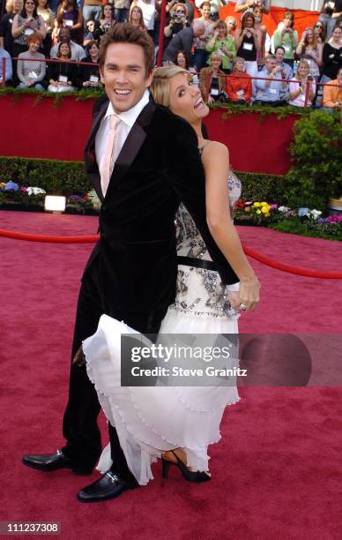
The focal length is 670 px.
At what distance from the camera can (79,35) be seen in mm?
12523

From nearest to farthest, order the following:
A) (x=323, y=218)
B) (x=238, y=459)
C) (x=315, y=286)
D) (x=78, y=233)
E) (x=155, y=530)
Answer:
(x=155, y=530)
(x=238, y=459)
(x=315, y=286)
(x=78, y=233)
(x=323, y=218)

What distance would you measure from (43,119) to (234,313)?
1012 cm

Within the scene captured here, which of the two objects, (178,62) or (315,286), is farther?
(178,62)

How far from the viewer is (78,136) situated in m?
12.3

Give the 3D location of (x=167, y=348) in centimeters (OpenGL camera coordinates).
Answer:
(-1, -32, -275)

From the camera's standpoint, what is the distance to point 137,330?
8.79 feet

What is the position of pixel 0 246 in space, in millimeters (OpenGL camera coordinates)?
(-2045, 280, -8094)

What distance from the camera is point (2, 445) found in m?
3.35

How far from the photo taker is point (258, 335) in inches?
218

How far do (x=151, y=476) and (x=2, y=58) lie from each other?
10176mm

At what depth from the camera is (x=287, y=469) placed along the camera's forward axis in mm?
3342

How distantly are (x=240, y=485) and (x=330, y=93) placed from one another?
33.9 feet

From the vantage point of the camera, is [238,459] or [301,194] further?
[301,194]

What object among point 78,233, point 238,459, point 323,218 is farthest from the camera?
point 323,218

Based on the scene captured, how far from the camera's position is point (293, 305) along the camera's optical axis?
21.3ft

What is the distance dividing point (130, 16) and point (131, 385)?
1049 centimetres

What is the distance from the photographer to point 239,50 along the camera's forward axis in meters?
12.6

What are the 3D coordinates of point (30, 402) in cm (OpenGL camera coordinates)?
(-81, -76, -388)

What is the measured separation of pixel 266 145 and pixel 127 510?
10.1m

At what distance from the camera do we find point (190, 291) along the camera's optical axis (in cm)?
276

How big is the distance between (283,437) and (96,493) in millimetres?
1215

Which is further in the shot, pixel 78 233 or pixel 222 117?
pixel 222 117
